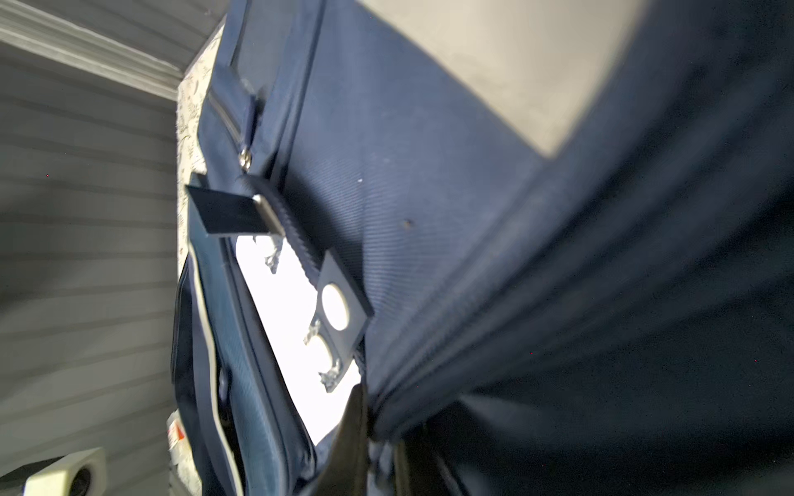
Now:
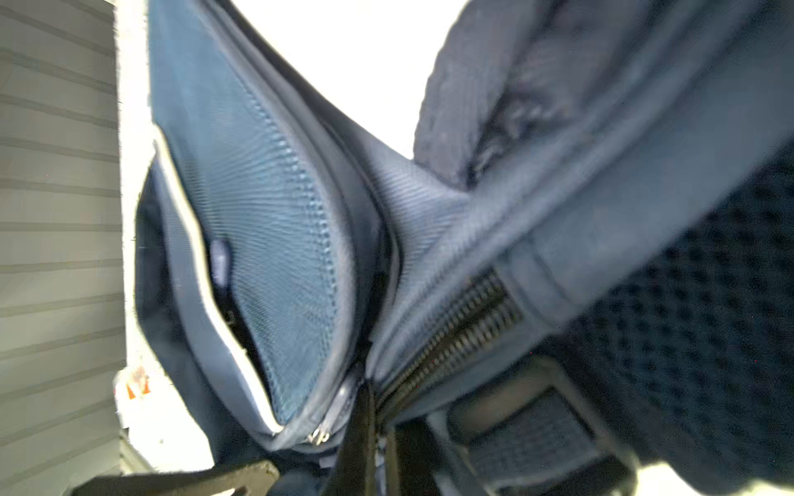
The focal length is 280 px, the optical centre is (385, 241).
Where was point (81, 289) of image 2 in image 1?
[143, 339]
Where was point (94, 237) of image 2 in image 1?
[151, 293]
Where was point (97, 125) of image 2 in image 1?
[159, 199]
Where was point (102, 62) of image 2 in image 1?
[165, 148]
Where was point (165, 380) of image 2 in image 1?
hidden
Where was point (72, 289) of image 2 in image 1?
[136, 339]
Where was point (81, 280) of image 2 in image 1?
[143, 331]
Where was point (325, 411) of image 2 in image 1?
out of view
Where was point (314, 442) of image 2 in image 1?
out of view
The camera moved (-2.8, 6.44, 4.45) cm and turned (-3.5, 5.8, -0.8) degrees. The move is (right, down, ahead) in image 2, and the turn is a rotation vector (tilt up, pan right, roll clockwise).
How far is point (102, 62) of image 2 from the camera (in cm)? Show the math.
Match in image 1: (165, 148)
Lens distortion: small, but non-square pixels can throw off triangulation
Depth by eye ≈ 47.7 cm
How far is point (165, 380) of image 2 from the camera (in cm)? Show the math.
Match in image 1: hidden, so can't triangulate
Depth by eye ≈ 37.1 cm
